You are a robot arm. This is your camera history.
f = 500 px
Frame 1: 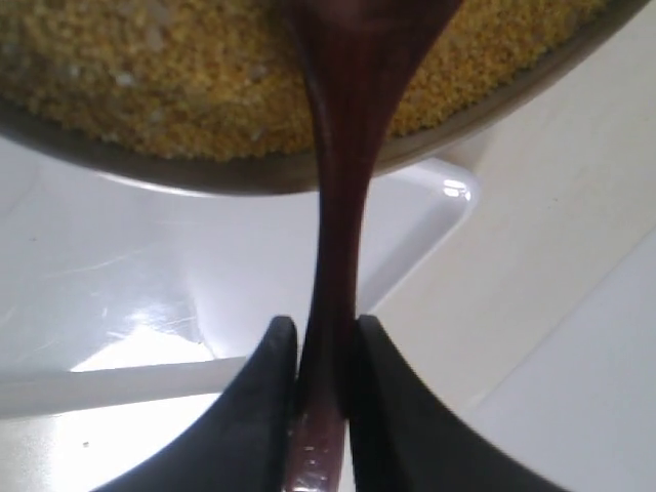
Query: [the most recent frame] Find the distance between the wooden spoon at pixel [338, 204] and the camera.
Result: 9.8 centimeters
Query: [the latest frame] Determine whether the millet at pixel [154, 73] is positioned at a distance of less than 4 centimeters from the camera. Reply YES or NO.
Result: NO
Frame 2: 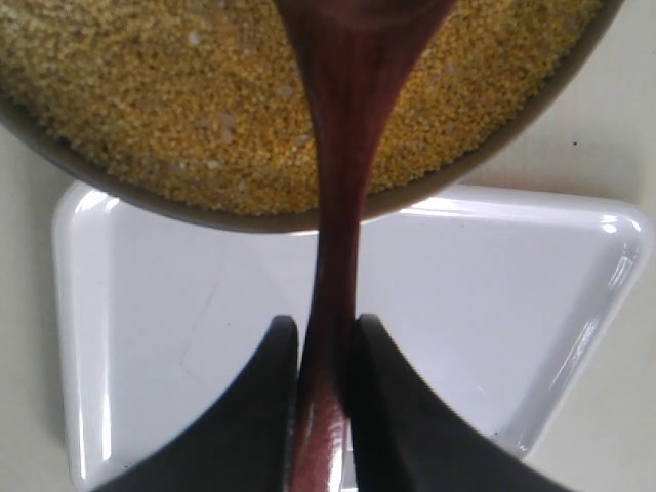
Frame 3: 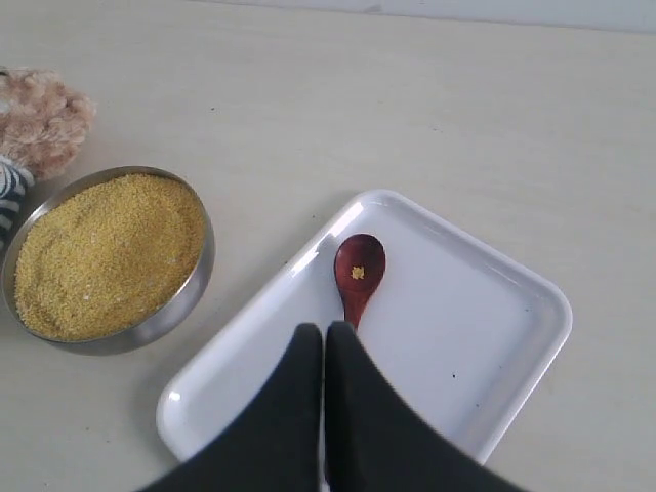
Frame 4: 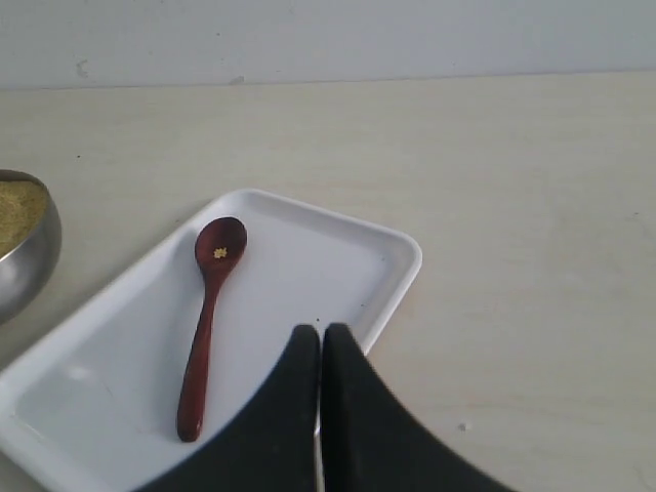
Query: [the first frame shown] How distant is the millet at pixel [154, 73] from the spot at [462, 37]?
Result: 6.3 centimeters
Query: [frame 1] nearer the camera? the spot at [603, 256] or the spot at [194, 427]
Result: The spot at [194, 427]
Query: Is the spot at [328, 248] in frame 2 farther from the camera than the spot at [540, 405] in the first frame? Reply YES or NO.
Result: NO
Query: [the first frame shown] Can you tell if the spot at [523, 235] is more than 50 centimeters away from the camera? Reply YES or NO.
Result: NO
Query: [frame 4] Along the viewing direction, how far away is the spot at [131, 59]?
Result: 69.1 centimeters
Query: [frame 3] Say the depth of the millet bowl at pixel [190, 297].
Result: 35.9 centimeters
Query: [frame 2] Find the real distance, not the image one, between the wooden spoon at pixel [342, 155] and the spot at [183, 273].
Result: 13.3 centimeters
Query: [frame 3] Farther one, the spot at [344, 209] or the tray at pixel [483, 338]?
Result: The spot at [344, 209]
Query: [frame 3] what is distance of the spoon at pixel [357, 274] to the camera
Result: 41.0 centimeters
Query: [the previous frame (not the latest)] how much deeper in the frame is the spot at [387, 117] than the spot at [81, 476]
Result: 17.4 centimeters
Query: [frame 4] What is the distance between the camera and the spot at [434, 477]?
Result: 6.3 centimeters
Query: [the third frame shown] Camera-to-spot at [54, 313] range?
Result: 35.7 centimeters
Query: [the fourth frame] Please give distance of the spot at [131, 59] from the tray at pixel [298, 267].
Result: 45.9 centimeters
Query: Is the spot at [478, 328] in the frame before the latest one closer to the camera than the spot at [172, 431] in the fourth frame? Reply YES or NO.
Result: NO
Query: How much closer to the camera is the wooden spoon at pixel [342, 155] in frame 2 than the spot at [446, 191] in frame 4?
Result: 36.8 centimeters
